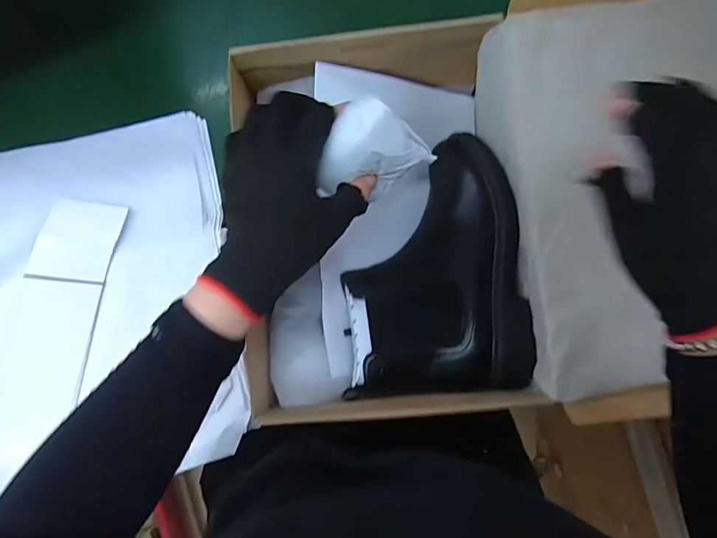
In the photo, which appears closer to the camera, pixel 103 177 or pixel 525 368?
pixel 525 368

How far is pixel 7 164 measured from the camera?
53.2 centimetres

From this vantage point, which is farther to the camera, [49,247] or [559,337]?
[49,247]

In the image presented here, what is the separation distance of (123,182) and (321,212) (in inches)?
14.14

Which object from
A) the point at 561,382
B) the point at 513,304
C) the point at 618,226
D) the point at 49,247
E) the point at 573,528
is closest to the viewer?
the point at 573,528

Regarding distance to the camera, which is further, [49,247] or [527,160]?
[49,247]

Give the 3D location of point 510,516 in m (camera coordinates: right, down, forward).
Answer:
(0.101, 0.165, 0.286)

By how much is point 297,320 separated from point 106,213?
0.31 m

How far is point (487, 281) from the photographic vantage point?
396 millimetres

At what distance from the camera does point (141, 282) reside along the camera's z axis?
52.8 cm

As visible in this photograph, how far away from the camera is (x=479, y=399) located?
0.37 meters

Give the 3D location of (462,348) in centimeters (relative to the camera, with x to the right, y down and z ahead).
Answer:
(9.2, 7.1, 38.8)

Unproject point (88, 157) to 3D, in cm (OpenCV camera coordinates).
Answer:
(-34.1, -14.0, 54.1)

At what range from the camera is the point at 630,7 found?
0.42 metres

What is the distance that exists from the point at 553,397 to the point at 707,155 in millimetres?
202

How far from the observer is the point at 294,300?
397 millimetres

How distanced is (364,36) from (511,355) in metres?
0.32

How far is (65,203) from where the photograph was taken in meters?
0.53

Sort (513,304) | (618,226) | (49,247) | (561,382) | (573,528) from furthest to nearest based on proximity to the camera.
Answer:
(49,247), (513,304), (561,382), (618,226), (573,528)

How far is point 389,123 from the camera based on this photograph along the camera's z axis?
304 mm

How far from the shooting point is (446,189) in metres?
0.44

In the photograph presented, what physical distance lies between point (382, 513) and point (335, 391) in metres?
0.11

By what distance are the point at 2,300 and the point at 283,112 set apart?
1.495 feet
